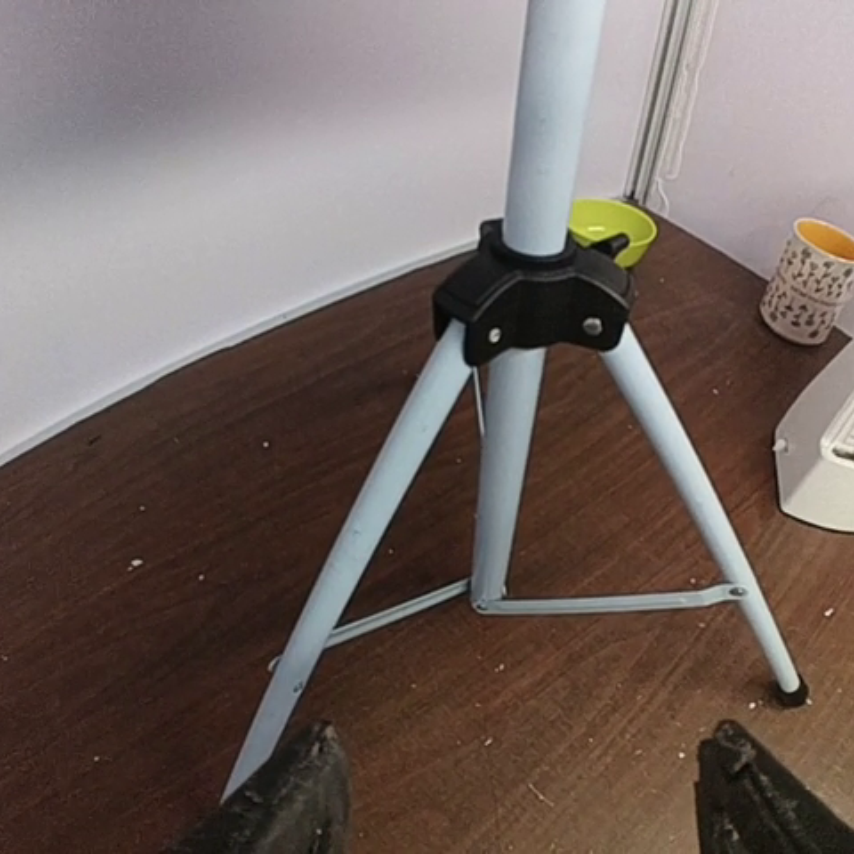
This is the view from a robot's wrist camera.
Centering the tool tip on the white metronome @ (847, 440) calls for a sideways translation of 247 mm to the right.
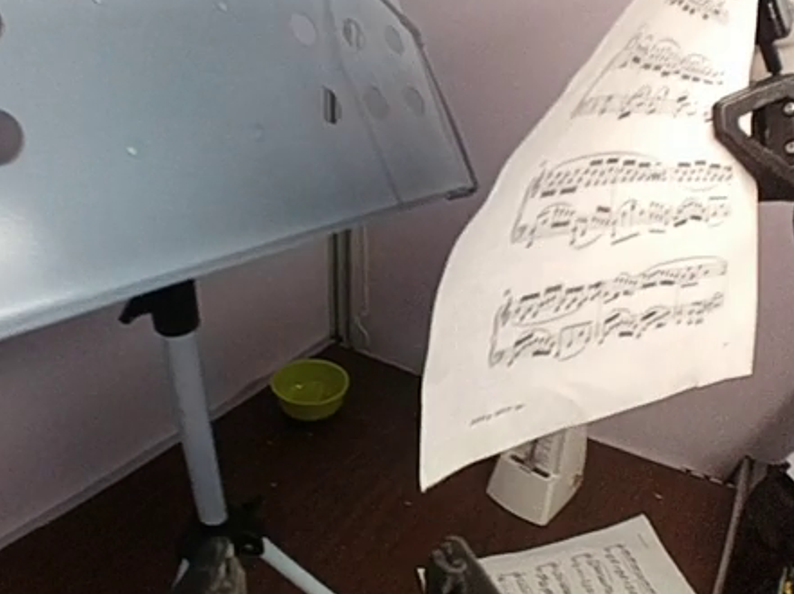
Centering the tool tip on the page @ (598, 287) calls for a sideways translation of 102 mm to the right.
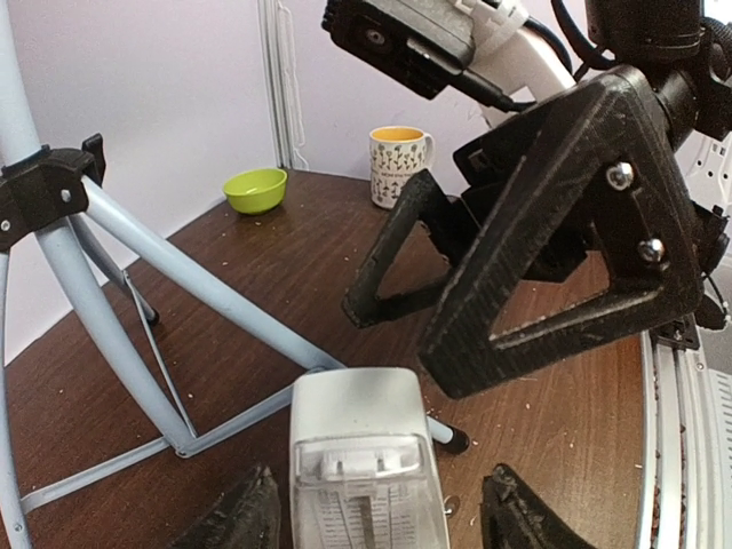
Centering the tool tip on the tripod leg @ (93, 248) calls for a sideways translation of 191 mm to the left.
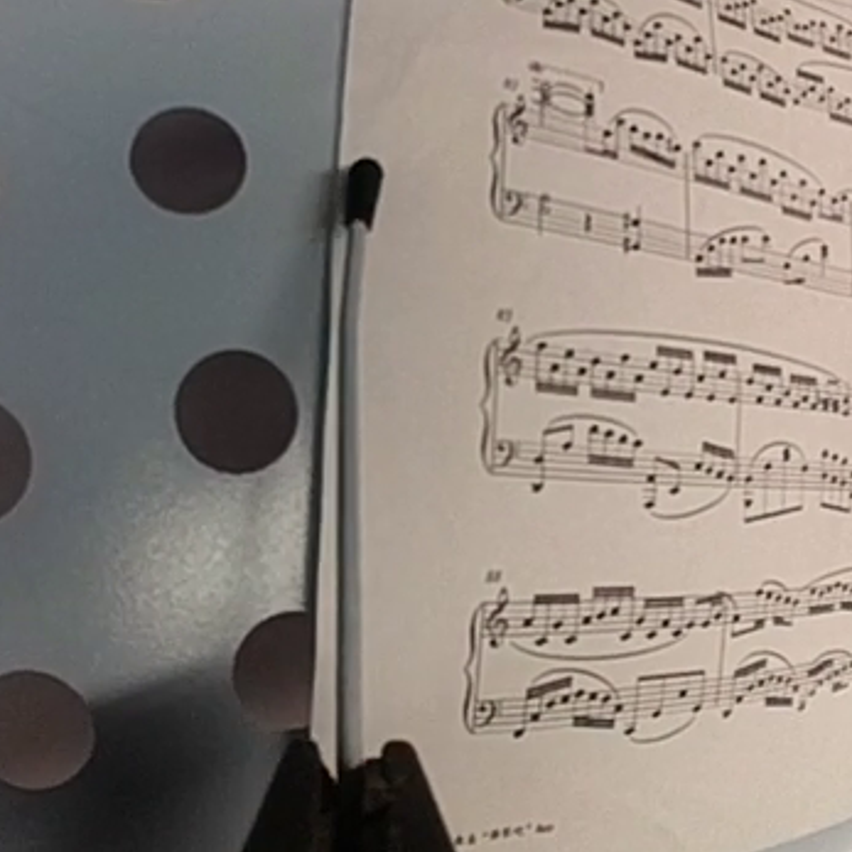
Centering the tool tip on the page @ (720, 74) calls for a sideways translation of 85 mm to the right.
